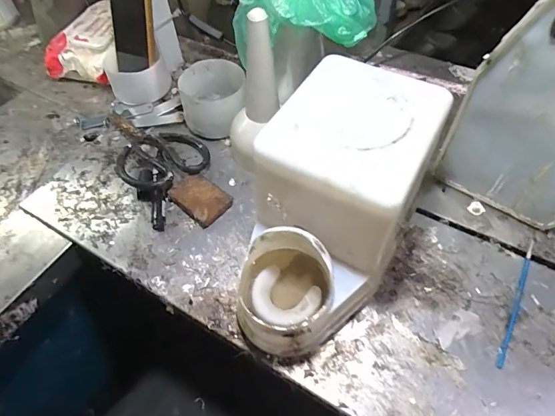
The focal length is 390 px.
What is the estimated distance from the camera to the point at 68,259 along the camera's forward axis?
1.524 feet

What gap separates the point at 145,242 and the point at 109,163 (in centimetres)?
14.2

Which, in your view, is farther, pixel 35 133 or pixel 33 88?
pixel 33 88

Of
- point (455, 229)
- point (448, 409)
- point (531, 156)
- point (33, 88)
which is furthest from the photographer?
point (33, 88)

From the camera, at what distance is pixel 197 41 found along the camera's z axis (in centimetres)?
66.2

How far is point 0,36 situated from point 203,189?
2.044ft

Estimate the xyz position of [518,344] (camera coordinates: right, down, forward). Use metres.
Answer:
(0.231, 0.131, 0.373)

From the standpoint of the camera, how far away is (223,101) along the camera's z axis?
1.627 ft

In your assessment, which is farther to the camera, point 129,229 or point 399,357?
point 129,229

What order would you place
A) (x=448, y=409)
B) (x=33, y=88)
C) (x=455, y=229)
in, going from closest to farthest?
1. (x=448, y=409)
2. (x=455, y=229)
3. (x=33, y=88)

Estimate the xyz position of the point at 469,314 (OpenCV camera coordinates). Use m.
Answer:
(0.193, 0.107, 0.392)

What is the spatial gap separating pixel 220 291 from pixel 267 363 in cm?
8.9

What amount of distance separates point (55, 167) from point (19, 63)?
29.6cm

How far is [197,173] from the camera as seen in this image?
0.50 meters

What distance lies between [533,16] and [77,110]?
597mm

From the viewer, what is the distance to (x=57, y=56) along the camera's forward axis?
0.63 metres

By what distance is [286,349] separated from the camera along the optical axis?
1.176 feet

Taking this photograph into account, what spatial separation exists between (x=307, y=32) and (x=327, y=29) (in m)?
0.06

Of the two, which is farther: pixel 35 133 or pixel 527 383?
pixel 35 133

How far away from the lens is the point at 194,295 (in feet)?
1.36

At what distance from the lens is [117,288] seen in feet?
2.10

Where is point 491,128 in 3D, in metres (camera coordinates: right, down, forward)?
(0.224, -0.083, 0.408)

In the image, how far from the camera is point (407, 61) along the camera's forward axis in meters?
0.65
